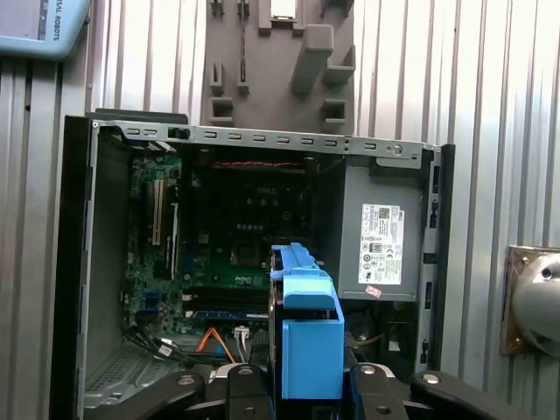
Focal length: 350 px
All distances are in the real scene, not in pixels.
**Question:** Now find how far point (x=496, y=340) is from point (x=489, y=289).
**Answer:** 0.079 m

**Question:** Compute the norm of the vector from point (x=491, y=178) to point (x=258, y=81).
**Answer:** 0.371 m

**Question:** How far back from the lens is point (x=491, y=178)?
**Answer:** 0.513 m

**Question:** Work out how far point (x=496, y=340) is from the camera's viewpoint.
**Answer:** 0.515 m

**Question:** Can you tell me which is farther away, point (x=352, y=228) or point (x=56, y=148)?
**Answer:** Point (x=56, y=148)

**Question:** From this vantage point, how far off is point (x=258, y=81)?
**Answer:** 0.482 m

